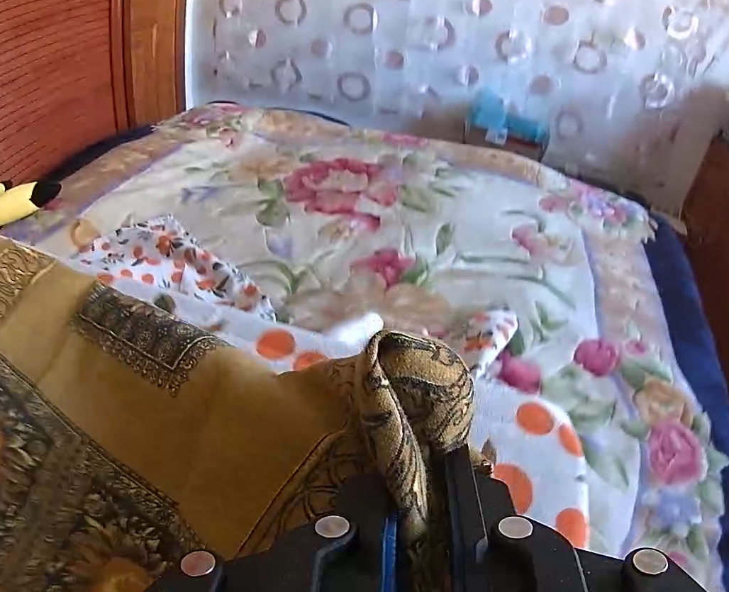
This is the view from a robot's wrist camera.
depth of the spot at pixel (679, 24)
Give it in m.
1.129 metres
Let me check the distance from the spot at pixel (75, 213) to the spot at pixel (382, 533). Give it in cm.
83.1 centimetres
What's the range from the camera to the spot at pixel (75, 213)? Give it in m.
0.673 metres
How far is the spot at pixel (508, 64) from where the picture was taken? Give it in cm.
153.3 centimetres
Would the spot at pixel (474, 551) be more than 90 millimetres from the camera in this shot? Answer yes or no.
no
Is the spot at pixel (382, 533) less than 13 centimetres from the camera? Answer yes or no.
yes
